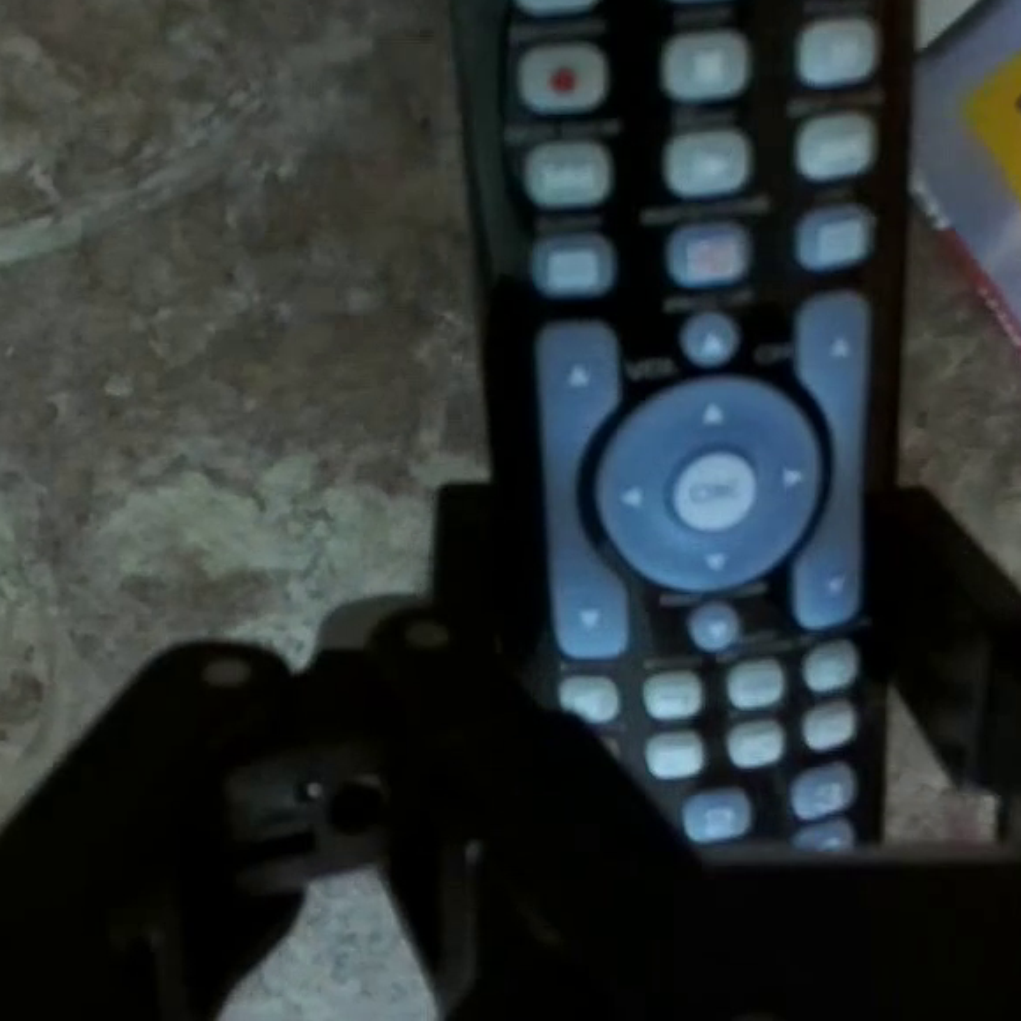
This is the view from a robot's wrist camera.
For the large round button at column 709, row 462, the width is 1.0 inches.
The large round button at column 709, row 462 appears at a camera distance of 5.5 inches.
